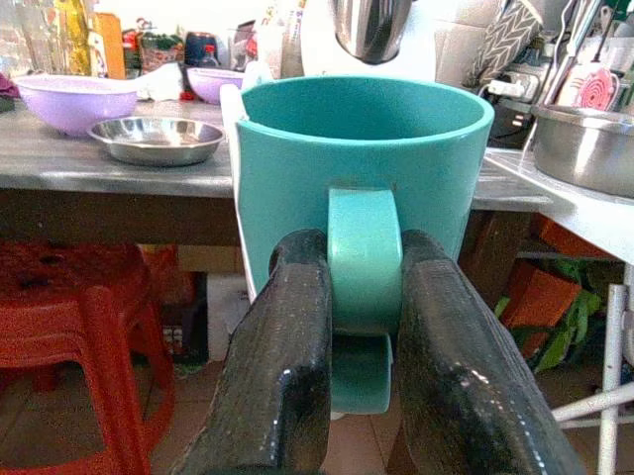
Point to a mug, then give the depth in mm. (362, 159), 87 mm
